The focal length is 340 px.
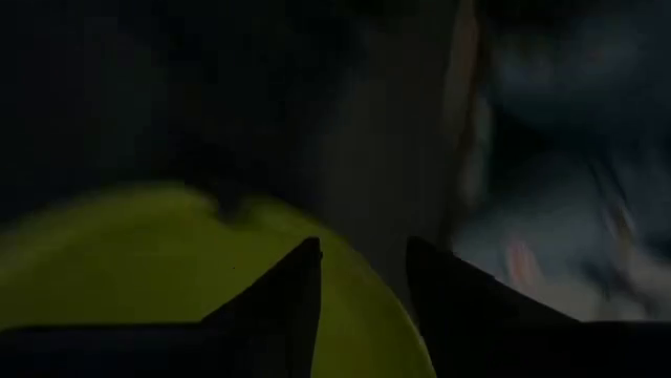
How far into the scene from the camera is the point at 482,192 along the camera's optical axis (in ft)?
0.856

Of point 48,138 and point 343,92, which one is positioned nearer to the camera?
point 48,138

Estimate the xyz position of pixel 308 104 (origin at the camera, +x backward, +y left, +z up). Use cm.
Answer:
(-20.3, 1.7, 5.2)

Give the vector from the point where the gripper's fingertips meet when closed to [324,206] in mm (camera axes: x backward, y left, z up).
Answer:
(-108, 19, 10)

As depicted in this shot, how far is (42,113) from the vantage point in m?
0.157

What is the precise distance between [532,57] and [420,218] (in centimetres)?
15.2

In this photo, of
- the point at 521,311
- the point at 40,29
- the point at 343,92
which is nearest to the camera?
the point at 521,311

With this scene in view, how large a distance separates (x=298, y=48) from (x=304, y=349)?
169mm

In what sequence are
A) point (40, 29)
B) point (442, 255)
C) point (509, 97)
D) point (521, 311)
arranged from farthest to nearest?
1. point (509, 97)
2. point (40, 29)
3. point (442, 255)
4. point (521, 311)

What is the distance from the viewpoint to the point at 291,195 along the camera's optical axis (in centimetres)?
20.8

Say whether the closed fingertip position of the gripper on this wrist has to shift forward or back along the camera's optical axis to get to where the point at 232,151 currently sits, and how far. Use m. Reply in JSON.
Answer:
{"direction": "forward", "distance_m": 0.081}

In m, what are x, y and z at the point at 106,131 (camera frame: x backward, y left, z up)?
(-0.167, 0.115, 0.030)

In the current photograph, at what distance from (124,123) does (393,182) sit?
0.528 ft

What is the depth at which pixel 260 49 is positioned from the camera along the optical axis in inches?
7.41

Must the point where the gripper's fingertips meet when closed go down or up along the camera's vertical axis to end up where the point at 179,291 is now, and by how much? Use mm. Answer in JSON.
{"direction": "down", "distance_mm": 34}

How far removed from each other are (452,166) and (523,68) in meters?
0.096

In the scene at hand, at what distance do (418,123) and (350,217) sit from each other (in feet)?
0.261

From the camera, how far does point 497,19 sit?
24.2 cm

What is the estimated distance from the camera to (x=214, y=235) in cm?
18.2

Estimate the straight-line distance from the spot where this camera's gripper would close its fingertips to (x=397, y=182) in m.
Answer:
0.130

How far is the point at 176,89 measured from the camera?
176 mm

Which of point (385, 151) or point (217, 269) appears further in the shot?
point (385, 151)

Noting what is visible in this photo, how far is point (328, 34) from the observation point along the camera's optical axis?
7.90 inches

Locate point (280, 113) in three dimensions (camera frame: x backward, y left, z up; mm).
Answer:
(-198, 33, 45)

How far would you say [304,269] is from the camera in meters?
0.078

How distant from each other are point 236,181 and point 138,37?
0.281 feet

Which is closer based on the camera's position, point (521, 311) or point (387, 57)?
point (521, 311)
